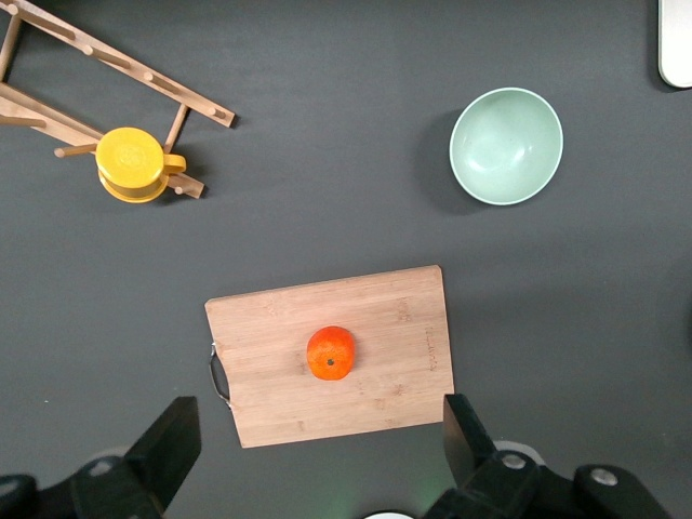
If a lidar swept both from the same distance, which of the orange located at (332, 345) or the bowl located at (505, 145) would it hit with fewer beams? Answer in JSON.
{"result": "the orange"}
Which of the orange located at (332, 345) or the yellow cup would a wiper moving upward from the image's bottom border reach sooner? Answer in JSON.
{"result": "the orange"}
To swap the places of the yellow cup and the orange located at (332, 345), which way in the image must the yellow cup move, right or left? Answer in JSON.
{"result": "right"}
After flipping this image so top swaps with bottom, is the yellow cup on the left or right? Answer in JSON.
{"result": "left"}
